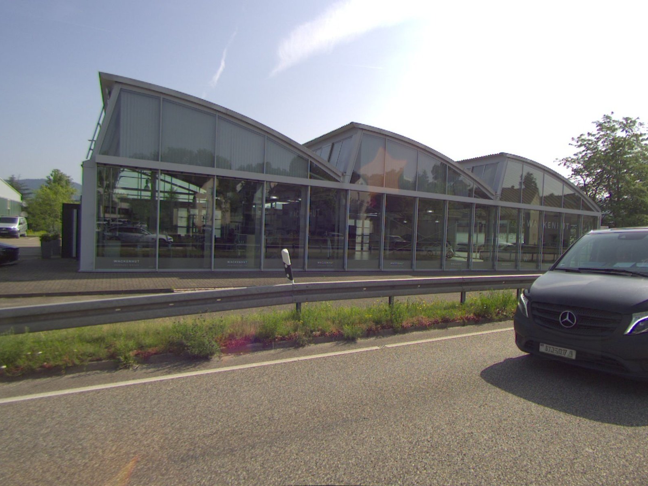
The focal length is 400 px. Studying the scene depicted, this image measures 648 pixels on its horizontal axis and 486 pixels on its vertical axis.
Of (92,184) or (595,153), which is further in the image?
(595,153)

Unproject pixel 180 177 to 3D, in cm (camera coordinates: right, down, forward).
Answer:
(-1059, -462, 2955)

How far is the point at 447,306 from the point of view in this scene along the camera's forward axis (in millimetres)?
8120

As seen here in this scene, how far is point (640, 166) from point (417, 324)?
5709cm

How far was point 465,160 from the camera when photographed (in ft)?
83.9

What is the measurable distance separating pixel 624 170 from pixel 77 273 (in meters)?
55.8

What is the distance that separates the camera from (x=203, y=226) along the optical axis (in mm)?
15538

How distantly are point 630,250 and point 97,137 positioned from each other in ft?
49.4

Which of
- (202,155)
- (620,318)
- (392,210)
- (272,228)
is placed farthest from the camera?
(392,210)

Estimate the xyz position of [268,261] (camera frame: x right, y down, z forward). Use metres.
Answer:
(-2.36, 0.74, 16.98)

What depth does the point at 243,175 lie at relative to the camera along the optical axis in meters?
15.9

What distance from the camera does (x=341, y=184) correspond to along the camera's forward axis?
18.0m

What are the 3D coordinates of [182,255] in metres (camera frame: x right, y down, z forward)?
(-5.40, 0.48, 15.32)

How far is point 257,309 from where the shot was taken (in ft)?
19.2

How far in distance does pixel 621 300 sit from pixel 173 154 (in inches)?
561

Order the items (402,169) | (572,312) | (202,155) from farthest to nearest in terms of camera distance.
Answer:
(402,169)
(202,155)
(572,312)

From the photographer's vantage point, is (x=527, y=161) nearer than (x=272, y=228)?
Yes

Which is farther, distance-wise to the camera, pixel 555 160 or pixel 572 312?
pixel 555 160

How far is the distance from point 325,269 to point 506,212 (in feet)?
73.5

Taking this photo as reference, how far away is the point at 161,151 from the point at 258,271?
18.4 feet

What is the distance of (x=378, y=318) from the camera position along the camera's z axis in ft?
22.6

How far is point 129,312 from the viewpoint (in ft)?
17.5

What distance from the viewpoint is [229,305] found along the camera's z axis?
595 centimetres
